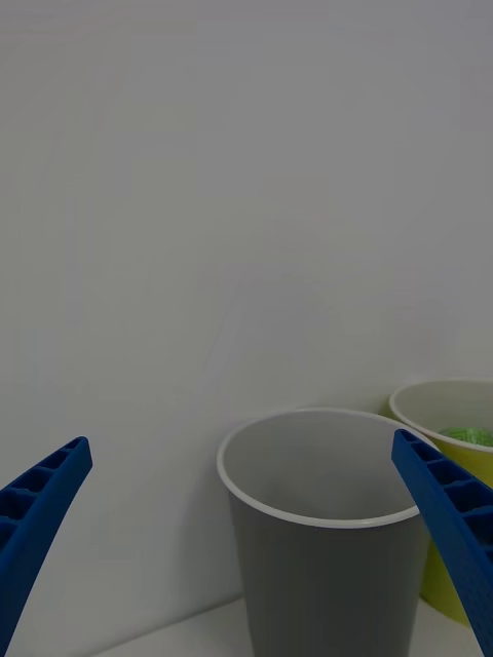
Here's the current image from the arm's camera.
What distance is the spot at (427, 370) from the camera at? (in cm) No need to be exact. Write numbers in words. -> fifty-six centimetres
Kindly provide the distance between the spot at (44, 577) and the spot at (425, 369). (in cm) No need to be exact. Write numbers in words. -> fifty-one centimetres
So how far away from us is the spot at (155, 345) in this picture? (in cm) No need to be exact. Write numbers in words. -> forty centimetres
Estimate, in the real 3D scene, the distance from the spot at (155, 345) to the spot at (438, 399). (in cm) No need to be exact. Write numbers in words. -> thirty-nine centimetres
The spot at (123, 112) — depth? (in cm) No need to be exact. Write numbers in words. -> thirty-five centimetres
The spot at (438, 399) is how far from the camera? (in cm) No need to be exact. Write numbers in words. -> fifty-five centimetres
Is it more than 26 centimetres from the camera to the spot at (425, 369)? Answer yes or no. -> yes
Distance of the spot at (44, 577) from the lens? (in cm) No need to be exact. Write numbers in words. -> forty centimetres
